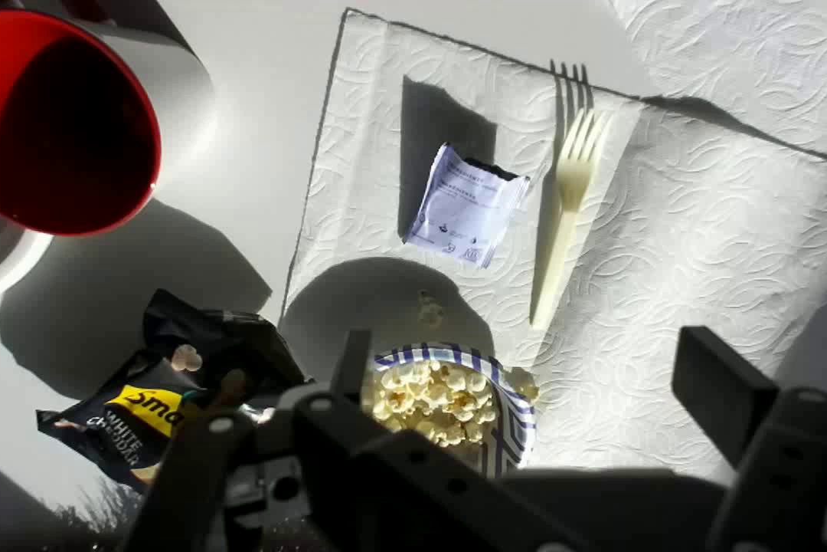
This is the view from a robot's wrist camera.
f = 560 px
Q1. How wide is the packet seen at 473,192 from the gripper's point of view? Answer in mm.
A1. 58 millimeters

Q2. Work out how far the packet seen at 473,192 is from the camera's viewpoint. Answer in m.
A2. 0.348 meters

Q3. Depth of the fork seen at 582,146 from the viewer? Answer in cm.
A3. 36.0 centimeters

